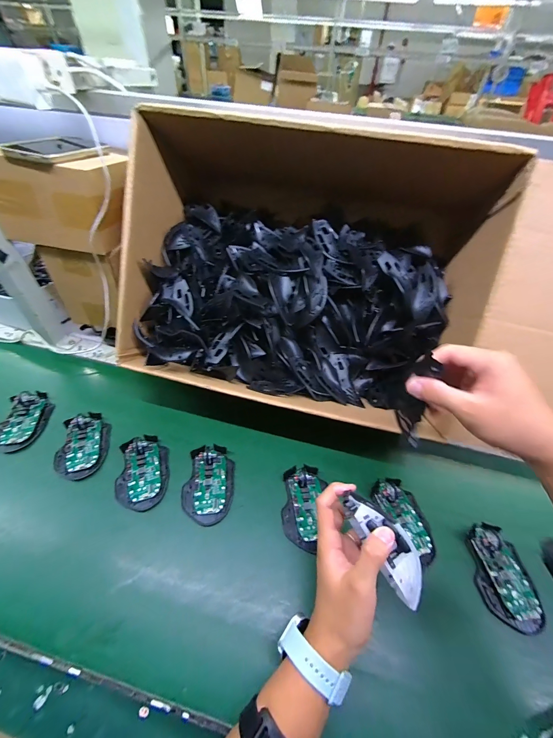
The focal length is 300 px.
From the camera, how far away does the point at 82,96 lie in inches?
21.38

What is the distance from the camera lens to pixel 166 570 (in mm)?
379

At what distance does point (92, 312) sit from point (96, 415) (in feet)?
0.72

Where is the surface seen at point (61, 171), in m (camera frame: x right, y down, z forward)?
(-0.312, -0.286, 0.428)

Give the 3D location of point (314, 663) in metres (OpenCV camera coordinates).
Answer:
(0.034, 0.261, 0.262)

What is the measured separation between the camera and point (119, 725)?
0.29m

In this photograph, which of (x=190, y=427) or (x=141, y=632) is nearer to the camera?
(x=141, y=632)

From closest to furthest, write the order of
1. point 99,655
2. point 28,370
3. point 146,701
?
point 146,701 → point 99,655 → point 28,370

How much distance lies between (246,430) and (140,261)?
0.33 metres

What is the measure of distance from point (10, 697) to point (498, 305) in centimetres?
67.9

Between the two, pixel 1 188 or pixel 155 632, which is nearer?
pixel 155 632

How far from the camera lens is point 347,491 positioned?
12.74 inches

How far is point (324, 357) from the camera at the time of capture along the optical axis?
500 millimetres

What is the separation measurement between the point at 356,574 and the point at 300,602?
6.03 inches

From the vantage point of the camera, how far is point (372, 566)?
0.861 feet

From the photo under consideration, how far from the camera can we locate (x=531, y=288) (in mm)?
365

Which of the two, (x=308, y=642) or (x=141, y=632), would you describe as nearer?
(x=308, y=642)

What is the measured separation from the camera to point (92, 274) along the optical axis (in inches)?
21.27

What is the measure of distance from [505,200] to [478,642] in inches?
21.81

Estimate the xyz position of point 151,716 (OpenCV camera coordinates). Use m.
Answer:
(-0.123, 0.343, 0.292)

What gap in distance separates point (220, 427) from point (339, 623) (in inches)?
13.00

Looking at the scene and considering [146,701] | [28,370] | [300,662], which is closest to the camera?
[300,662]

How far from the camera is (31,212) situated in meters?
0.47
